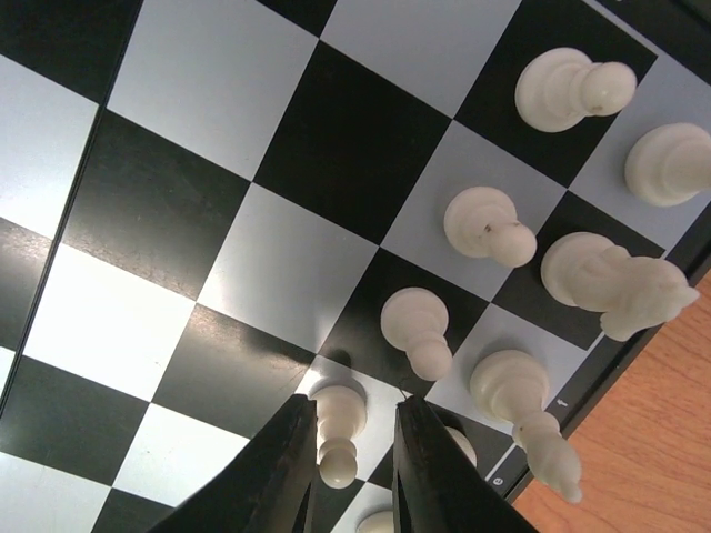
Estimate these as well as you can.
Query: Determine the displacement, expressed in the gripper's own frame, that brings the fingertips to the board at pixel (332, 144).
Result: left by 0.006 meters; up by 0.055 meters; forward by 0.022 meters
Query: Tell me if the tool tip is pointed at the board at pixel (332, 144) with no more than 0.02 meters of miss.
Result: no
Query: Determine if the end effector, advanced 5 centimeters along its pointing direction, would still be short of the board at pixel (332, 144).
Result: no
